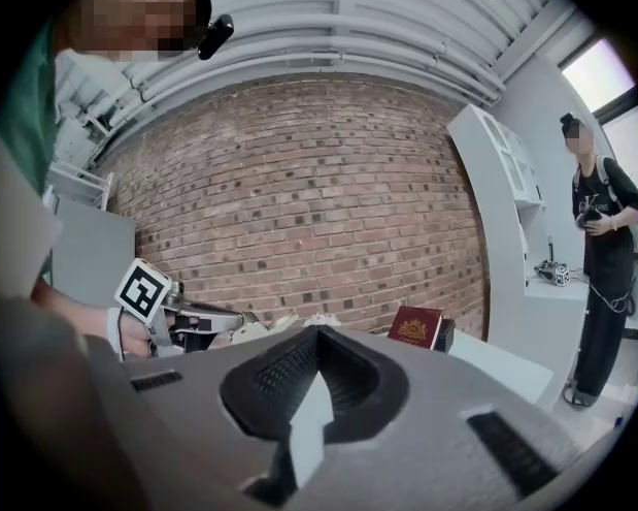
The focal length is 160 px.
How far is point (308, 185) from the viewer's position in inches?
27.93

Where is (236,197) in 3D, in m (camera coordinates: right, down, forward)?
(-0.409, -0.285, 0.689)

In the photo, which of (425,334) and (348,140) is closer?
(425,334)

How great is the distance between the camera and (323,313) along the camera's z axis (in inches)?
26.96

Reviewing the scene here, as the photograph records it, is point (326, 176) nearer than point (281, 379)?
No

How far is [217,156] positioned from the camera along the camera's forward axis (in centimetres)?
69.3

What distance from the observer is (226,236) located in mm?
678

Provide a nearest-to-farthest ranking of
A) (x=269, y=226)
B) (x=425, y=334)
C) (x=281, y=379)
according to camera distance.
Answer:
1. (x=281, y=379)
2. (x=425, y=334)
3. (x=269, y=226)

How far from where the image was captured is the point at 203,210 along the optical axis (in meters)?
0.676

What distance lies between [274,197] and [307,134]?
41.8 centimetres

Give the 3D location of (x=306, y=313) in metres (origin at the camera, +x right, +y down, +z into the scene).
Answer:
(-0.056, 0.262, 0.681)

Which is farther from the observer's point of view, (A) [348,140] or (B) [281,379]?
(A) [348,140]

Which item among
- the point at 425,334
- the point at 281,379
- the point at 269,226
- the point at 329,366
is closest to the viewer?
the point at 281,379

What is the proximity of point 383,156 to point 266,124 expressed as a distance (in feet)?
2.312

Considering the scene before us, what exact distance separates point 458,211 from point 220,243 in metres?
1.353

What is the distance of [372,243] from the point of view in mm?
711

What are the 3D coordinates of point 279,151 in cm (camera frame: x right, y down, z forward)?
(-20.7, -54.8, 71.1)

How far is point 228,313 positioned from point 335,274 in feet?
1.721

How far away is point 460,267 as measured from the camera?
73.1 cm

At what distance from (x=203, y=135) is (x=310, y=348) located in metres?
1.249

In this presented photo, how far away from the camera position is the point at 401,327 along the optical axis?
463mm

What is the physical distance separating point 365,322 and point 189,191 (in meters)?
1.156

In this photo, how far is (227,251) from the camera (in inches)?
26.56
